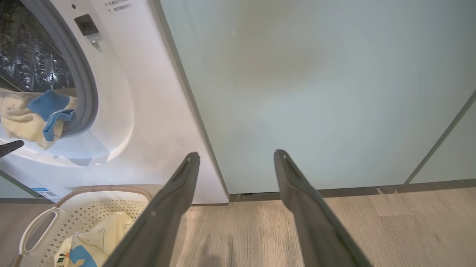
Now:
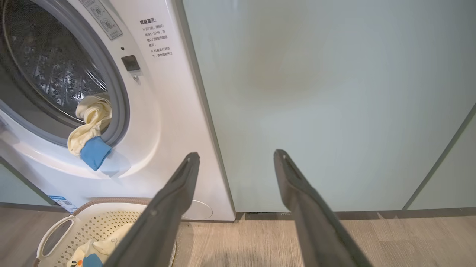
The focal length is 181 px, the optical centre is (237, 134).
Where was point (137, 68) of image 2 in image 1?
[94, 31]
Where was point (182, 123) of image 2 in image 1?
[156, 98]
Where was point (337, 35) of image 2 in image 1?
out of view
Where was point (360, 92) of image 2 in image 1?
[366, 49]
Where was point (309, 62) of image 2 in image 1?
[304, 9]
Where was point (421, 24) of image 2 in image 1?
out of view
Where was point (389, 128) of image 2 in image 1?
[397, 93]
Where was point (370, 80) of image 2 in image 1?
[378, 32]
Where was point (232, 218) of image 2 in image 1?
[226, 200]
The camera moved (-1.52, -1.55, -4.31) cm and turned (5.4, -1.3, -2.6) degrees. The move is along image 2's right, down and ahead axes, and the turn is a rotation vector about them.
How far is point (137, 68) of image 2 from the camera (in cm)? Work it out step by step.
Match in image 1: (94, 31)
Lens distortion: too large to triangulate
Estimated depth ≈ 28.5 cm
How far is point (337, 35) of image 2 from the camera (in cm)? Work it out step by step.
Match in image 1: out of view, so can't triangulate
Estimated depth ≈ 21.9 cm
